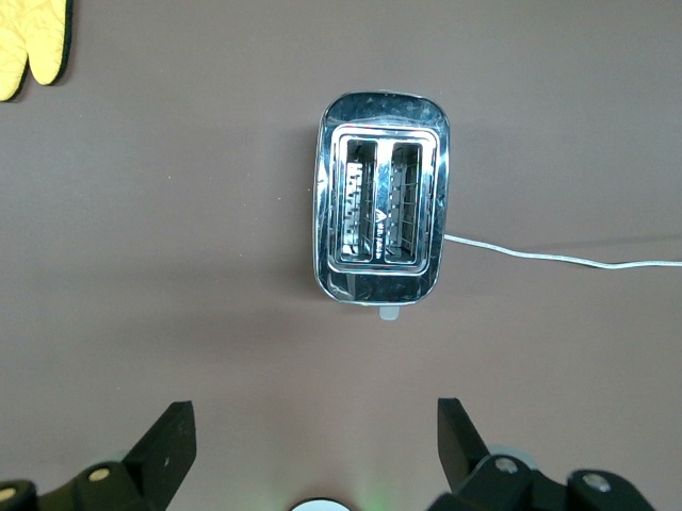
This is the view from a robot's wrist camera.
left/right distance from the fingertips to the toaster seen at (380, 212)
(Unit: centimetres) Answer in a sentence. Compared with the fingertips, the toaster seen at (380, 212) sits off to the side by 5.7 centimetres right.
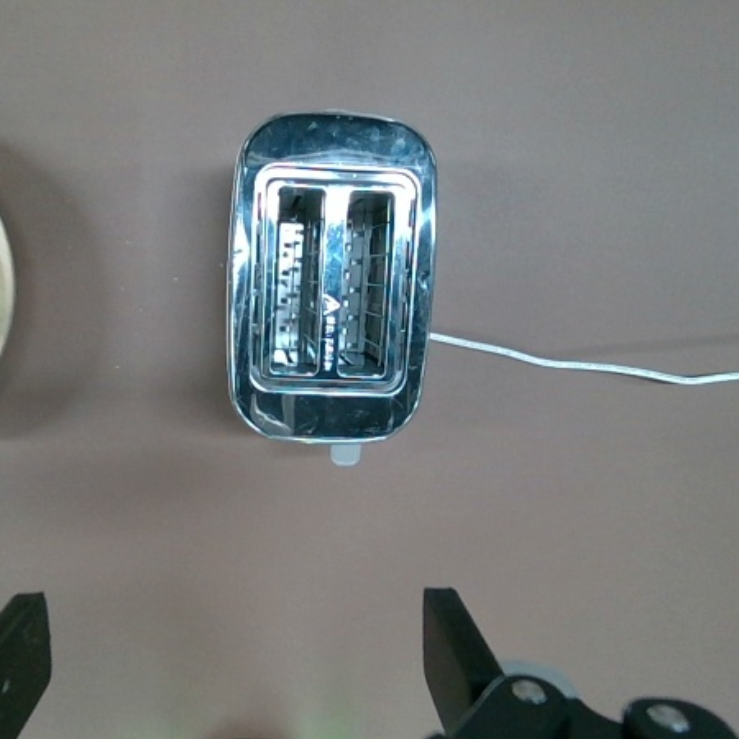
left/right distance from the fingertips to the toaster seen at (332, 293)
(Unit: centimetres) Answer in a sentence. Compared with the fingertips, the toaster seen at (332, 293) sits off to the side by 5.5 centimetres right.
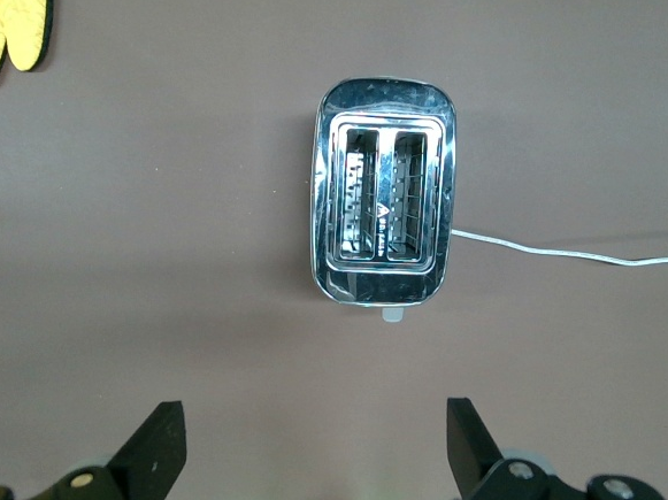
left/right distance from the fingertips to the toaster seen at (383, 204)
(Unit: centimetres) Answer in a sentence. Compared with the fingertips, the toaster seen at (383, 204) sits off to the side by 5.5 centimetres right.
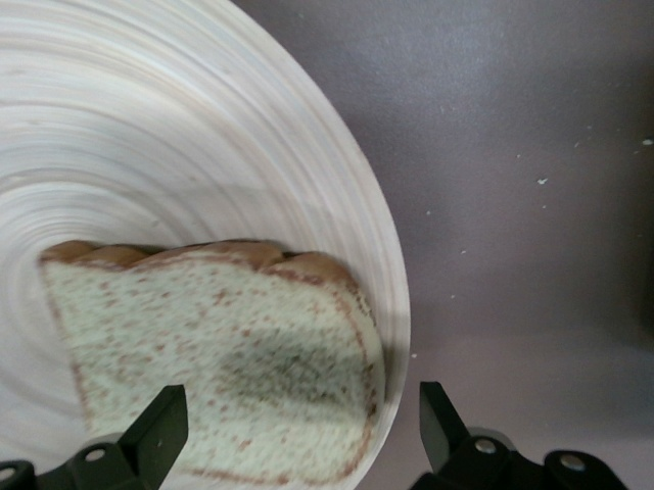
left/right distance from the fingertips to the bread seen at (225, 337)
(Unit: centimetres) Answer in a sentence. Compared with the fingertips, the bread seen at (225, 337) sits off to the side by 3.3 centimetres left.
